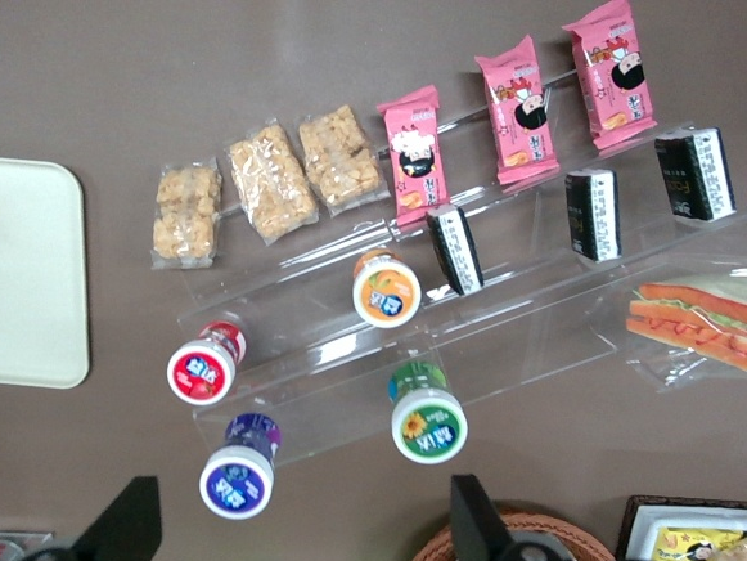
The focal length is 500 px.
Query: pointing line of jaws within 4 centimetres of the green label located at (x=428, y=430)
Return a boolean.
Result: False
Query: left or right of the gripper, the blue canister located at (x=237, y=476)? Reply in plain English.
Result: Left!
Query: I need the approach-axis distance from the fingertips to the green label located at (x=428, y=430). Reply in plain English.
Result: Still 20.3 centimetres.
